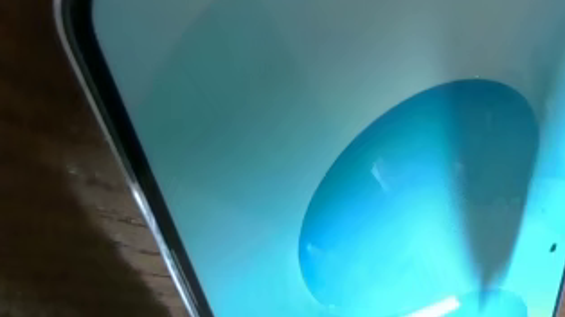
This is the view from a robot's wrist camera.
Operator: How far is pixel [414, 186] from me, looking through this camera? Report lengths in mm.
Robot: 80 mm
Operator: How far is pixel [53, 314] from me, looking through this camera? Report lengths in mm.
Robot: 74 mm
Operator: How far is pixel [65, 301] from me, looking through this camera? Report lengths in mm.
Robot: 74 mm
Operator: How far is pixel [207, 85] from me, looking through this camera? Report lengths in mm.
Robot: 61 mm
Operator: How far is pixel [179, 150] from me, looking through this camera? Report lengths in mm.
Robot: 63 mm
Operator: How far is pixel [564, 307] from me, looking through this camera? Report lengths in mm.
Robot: 144 mm
